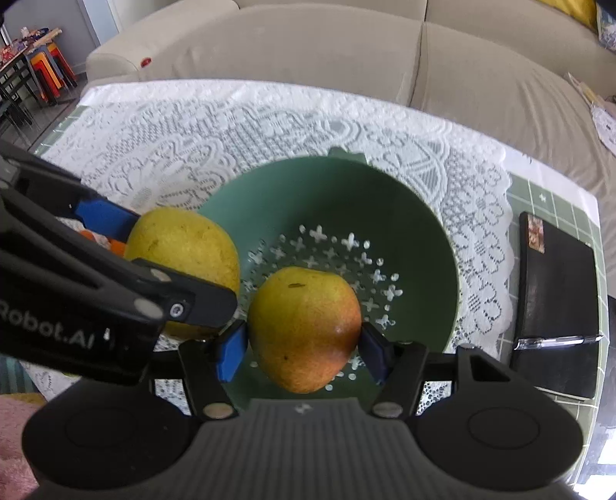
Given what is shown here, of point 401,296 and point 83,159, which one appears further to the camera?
point 83,159

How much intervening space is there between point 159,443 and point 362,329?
0.323ft

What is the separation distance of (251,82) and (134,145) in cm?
23.5

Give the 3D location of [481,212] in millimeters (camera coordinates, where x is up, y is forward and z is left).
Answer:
(55, 295, -212)

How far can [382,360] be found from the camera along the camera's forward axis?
95 millimetres

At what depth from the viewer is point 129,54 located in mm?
598

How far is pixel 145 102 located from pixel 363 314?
0.567 meters

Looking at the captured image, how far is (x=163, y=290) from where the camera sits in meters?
0.077

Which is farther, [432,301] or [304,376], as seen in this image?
[432,301]

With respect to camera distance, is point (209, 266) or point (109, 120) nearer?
point (209, 266)

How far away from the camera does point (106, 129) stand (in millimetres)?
434

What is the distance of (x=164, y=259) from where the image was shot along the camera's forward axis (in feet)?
0.362

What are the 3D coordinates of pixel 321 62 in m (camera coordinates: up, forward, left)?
(0.393, 0.479, -0.036)

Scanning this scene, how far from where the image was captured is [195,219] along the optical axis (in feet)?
0.421

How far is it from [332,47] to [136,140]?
452 mm

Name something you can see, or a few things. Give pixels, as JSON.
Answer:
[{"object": "black notebook", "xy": [558, 296]}, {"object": "pen", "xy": [554, 340]}, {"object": "counter", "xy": [554, 207]}]

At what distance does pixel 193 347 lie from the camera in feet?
0.286

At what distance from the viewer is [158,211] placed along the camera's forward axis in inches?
4.95
